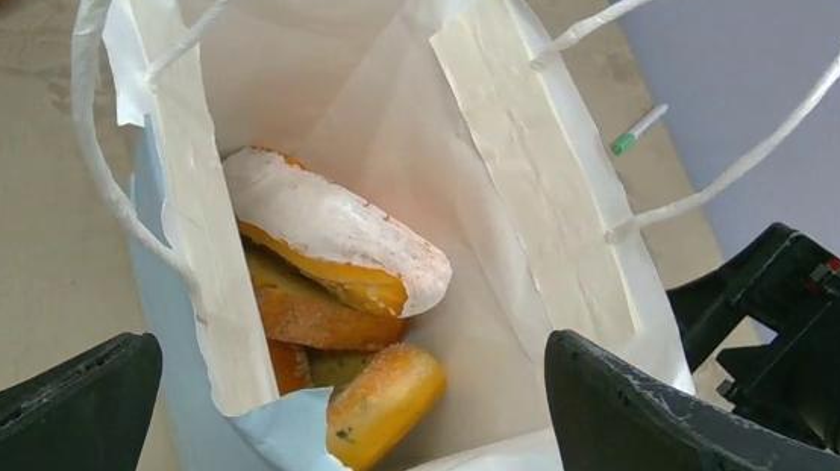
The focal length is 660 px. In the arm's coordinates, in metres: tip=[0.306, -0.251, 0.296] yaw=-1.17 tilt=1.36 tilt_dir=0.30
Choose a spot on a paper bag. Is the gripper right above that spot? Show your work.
Paper bag: pixel (343, 44)
Where the gripper would land: (293, 384)
Error right in the image ≈ 0.033 m
Error up in the image ≈ 0.187 m
Image right, in the arm's axes = (cos(yaw), sin(yaw)) = (cos(-1.17), sin(-1.17)) = (0.390, -0.921)
Image up, in the arm's axes = (-sin(yaw), cos(yaw)) = (0.921, 0.390)
Move = error right × image right + error up × image up = 0.033 × (0.390, -0.921) + 0.187 × (0.921, 0.390) = (0.185, 0.043) m
Target = tip + move = (0.306, -0.251) + (0.185, 0.043) = (0.491, -0.208) m
Distance to move = √(0.185² + 0.043²) = 0.190 m
Lined up (within 0.02 m)? 0.190 ≥ 0.02, so no
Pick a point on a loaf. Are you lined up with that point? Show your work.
Loaf: pixel (304, 215)
Where the gripper would land: (293, 384)
Error right in the image ≈ 0.023 m
Error up in the image ≈ 0.095 m
Image right, in the arm's axes = (cos(yaw), sin(yaw)) = (cos(-1.17), sin(-1.17)) = (0.390, -0.921)
Image up, in the arm's axes = (-sin(yaw), cos(yaw)) = (0.921, 0.390)
Move = error right × image right + error up × image up = 0.023 × (0.390, -0.921) + 0.095 × (0.921, 0.390) = (0.096, 0.016) m
Target = tip + move = (0.306, -0.251) + (0.096, 0.016) = (0.402, -0.235) m
Distance to move = √(0.096² + 0.016²) = 0.097 m
Lined up (within 0.02 m)? 0.097 ≥ 0.02, so no
